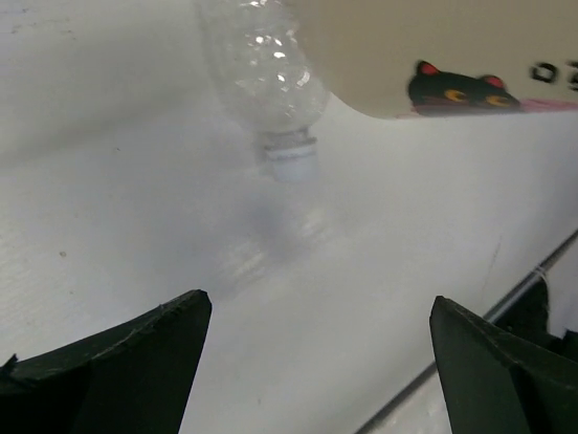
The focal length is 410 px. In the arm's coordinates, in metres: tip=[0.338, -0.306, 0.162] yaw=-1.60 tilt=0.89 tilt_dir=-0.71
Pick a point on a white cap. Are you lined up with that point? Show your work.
White cap: at (294, 165)
Where the gripper would land if lowered vertically: (189, 240)
Gap right in the image: about 0.052 m
Gap up in the image: about 0.047 m
Image right, in the arm's axes = (cos(yaw), sin(yaw)) = (cos(-1.60), sin(-1.60)) = (-0.029, -1.000)
Image up, in the arm's axes = (-sin(yaw), cos(yaw)) = (1.000, -0.029)
Move = gap right * image right + gap up * image up = 0.052 * (-0.029, -1.000) + 0.047 * (1.000, -0.029) = (0.045, -0.053) m
Target = tip + move = (0.338, -0.306) + (0.045, -0.053) = (0.383, -0.359) m
Distance to move = sqrt(0.045^2 + (-0.053)^2) = 0.070 m
Lined up (within 0.02 m)? 0.070 >= 0.02, so no
